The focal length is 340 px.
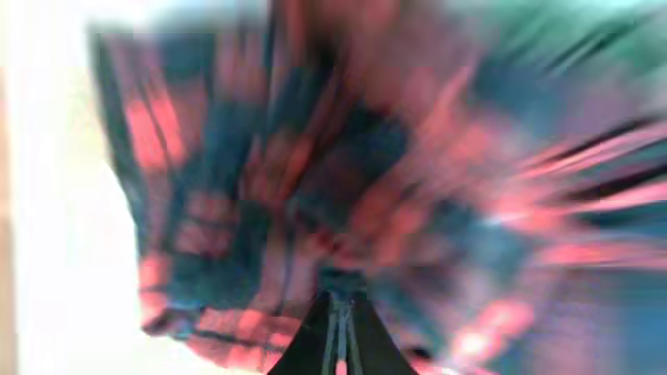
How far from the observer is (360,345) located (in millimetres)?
64

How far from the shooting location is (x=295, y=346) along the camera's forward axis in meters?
0.064
